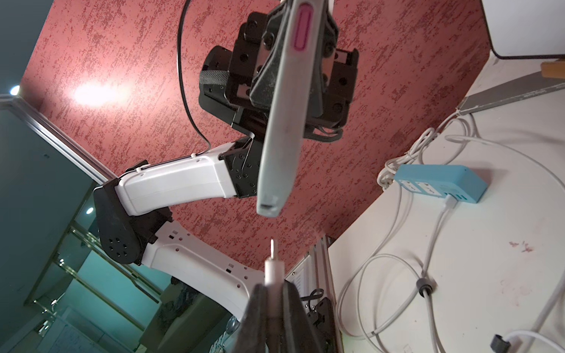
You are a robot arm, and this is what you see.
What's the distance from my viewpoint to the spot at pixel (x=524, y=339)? 26 cm
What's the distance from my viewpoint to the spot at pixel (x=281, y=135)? 7 cm
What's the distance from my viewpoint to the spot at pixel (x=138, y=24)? 59 cm
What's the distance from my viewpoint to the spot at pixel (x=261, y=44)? 19 cm
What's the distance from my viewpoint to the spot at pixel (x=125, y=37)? 61 cm
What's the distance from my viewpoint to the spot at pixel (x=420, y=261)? 41 cm
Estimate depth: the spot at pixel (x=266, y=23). 18 cm
